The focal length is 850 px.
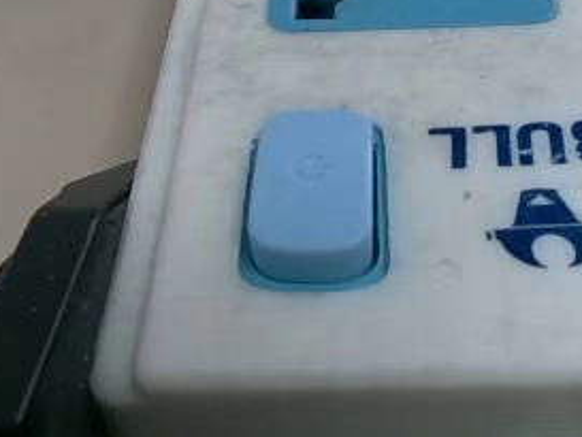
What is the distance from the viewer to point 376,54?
0.285 feet

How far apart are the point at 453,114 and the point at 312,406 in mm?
32

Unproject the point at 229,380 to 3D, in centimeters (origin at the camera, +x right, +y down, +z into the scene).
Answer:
(-0.5, 1.2, 6.6)

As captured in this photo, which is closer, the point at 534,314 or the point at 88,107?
the point at 534,314

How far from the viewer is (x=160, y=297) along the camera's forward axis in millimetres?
70

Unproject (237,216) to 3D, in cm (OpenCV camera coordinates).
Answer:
(-0.5, 0.0, 7.4)

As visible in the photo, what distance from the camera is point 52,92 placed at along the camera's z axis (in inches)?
5.09

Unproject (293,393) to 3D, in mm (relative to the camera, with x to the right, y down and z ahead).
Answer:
(0, 13, 66)

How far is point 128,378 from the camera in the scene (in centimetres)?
6.7

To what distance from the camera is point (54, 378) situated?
0.064 meters

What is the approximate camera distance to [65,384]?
0.065m

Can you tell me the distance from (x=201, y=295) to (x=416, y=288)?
18 millimetres

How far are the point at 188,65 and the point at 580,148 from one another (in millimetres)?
41

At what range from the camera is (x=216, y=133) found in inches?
3.17

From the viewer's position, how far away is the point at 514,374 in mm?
65

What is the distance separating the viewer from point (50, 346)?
66 mm

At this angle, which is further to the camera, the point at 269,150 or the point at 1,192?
the point at 1,192

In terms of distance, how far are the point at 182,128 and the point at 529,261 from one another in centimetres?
3.5

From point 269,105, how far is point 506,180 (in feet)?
0.079

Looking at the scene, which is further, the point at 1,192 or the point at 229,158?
the point at 1,192
